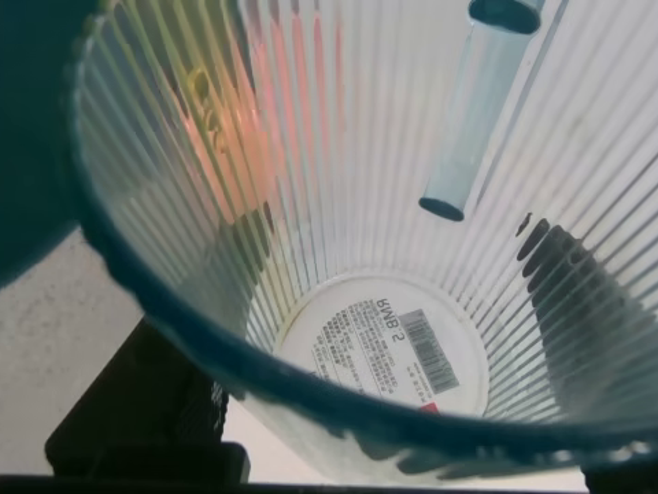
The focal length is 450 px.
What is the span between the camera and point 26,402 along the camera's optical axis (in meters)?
0.31

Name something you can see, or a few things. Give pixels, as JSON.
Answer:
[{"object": "cup", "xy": [466, 206]}]

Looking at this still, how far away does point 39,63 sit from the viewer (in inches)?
5.26

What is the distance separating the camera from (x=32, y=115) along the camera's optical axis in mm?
133

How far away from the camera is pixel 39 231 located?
0.418 feet

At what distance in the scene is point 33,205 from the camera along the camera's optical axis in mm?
129

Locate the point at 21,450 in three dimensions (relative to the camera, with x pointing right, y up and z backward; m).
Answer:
(-0.225, -0.149, -0.333)

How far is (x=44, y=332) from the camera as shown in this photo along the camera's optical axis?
293mm

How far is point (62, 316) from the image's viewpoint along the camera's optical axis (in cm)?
30.1

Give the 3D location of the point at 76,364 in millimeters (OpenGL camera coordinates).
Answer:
(-195, -90, -350)

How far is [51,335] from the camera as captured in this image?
0.30m
